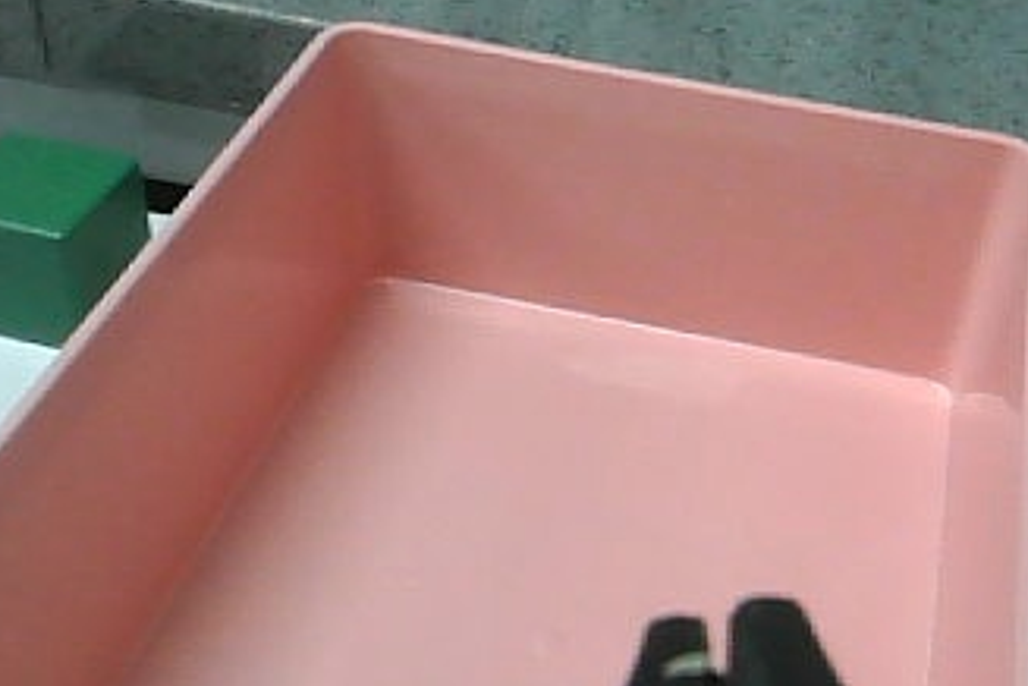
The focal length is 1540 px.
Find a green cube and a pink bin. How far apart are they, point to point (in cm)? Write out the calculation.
Green cube: at (39, 228), depth ≈ 49.9 cm
Pink bin: at (514, 357), depth ≈ 53.8 cm
Offset in the image plane ≈ 15.3 cm
Depth offset = 53.8 - 49.9 = 3.9 cm
Total distance = sqrt(offset in the image plane^2 + depth offset^2) = sqrt(15.3^2 + 3.9^2) = 15.8 cm
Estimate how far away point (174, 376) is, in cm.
42.4
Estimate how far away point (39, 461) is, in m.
0.365
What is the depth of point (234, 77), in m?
0.541
